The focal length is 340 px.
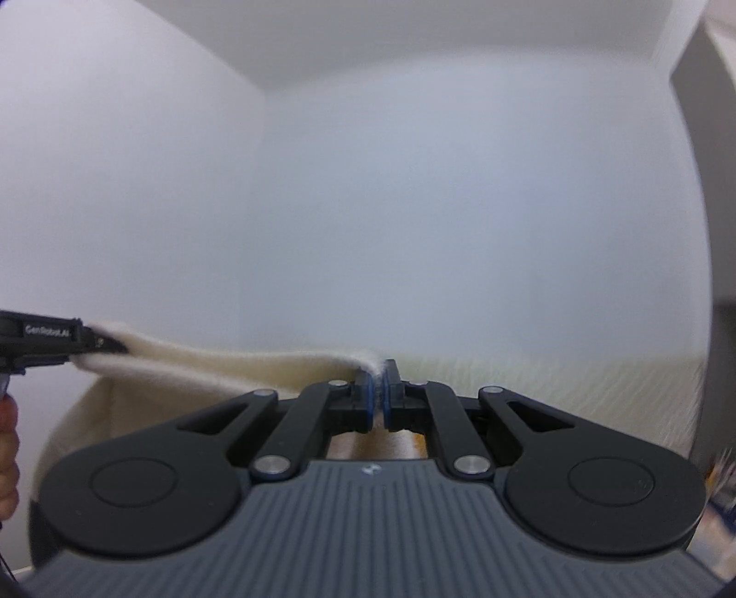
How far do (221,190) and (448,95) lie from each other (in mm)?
1206

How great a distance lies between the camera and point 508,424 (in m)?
0.070

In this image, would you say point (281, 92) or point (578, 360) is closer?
point (578, 360)

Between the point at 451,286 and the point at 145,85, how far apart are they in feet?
5.164

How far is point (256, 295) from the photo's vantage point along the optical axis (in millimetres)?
1682

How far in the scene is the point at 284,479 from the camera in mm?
54

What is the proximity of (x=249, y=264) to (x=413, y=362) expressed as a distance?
100.4 cm

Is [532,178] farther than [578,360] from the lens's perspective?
Yes

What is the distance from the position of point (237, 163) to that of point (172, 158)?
0.424 meters

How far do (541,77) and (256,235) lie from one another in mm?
1645

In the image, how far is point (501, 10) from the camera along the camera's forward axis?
1086 mm

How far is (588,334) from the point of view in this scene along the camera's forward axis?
1.131 meters

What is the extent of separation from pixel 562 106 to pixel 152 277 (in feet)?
6.478

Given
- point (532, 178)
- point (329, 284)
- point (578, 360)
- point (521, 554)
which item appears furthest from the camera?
point (329, 284)

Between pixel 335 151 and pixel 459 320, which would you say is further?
pixel 335 151

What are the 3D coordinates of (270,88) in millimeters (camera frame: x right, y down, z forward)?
(-607, -1110, 1630)

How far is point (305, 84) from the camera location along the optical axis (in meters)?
1.646

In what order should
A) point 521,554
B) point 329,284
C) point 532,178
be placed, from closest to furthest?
point 521,554 < point 532,178 < point 329,284

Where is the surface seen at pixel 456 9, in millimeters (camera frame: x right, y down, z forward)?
(349, -1227, 1122)

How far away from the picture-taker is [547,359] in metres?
1.144

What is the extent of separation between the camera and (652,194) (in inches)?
41.70

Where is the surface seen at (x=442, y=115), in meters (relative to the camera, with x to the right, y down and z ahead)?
(0.296, -0.778, 1.414)

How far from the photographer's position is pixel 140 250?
3.883ft
